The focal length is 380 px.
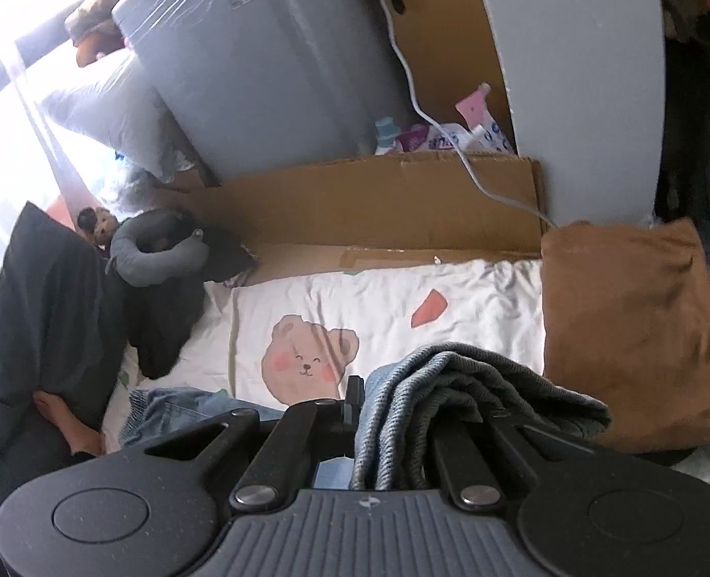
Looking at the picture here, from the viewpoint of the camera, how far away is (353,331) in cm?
72.9

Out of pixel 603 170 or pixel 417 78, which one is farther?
pixel 417 78

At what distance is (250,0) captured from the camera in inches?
20.92

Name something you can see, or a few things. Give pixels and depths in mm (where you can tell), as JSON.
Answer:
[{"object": "brown cushion", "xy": [633, 330], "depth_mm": 384}, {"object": "white cable", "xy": [411, 81]}, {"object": "grey neck pillow", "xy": [155, 257], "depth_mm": 891}, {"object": "white bed sheet", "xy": [376, 305], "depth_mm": 749}]

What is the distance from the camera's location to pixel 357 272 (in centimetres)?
84.1

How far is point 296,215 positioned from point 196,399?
19.59 inches

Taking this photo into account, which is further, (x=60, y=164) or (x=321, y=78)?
(x=60, y=164)

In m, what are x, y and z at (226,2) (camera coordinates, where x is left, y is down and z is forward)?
(0.249, -0.541, 0.538)

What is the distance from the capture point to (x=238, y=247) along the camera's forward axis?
1048 mm

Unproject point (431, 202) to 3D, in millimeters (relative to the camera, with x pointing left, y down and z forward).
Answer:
(-143, -163, 696)

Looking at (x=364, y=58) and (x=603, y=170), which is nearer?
(x=603, y=170)

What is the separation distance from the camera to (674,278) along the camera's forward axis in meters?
0.394

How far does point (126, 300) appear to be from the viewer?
35.81 inches

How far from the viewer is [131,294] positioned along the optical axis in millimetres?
911

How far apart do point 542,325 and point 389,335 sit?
0.899ft

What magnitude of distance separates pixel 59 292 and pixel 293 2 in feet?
2.891

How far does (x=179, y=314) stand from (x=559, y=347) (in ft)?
2.701

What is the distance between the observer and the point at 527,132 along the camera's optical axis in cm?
50.4
